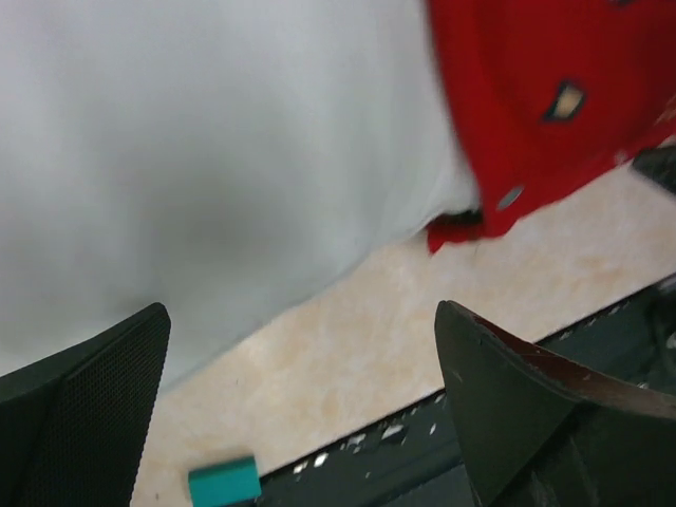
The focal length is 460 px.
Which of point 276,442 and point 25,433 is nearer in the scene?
point 25,433

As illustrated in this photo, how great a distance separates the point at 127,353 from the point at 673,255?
47.0 cm

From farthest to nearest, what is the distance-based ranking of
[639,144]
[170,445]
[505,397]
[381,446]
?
[381,446] → [170,445] → [639,144] → [505,397]

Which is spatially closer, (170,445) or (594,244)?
(170,445)

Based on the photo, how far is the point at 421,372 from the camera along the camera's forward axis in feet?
1.212

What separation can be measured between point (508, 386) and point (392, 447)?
11.66 inches

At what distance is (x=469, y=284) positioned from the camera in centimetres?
37.2

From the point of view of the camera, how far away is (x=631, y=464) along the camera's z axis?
0.207 ft

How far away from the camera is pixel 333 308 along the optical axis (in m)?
0.342

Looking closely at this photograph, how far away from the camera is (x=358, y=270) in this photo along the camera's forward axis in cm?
34.5

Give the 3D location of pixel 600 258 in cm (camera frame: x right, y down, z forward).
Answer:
(22.2, 0.4, 40.4)

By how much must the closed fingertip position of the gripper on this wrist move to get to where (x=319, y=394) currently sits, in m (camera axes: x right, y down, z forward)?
(-0.003, 0.088, 0.199)

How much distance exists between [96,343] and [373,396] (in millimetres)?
287

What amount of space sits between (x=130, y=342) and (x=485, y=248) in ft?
1.023

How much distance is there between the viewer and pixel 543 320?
0.395 meters

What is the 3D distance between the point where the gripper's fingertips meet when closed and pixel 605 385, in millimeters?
87

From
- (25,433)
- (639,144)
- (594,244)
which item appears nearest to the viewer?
(25,433)

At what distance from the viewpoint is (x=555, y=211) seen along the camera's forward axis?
386mm

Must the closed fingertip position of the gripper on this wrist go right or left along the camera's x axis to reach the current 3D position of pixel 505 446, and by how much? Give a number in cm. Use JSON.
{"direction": "right", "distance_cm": 4.8}

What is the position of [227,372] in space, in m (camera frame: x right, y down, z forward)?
(-0.081, 0.086, 0.326)

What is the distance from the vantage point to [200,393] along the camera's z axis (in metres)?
0.322

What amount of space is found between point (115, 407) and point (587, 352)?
1.330ft

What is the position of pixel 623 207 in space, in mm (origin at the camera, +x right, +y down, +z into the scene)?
(241, -39, 404)

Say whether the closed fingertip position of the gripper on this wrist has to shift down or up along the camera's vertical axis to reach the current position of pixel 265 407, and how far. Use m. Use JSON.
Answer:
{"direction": "down", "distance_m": 0.095}

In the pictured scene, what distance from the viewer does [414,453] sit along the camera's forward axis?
14.62 inches

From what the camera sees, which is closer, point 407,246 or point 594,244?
point 407,246

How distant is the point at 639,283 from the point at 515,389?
15.53 inches
